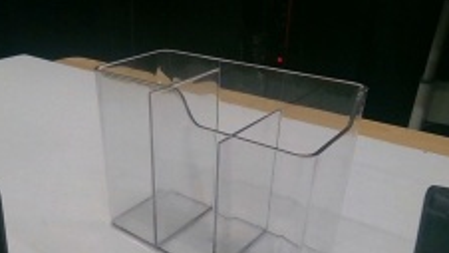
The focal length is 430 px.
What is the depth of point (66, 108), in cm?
47.9
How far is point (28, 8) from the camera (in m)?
1.369
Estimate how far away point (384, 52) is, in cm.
182.7
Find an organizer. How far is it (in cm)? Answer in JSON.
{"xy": [227, 176], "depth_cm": 19.7}
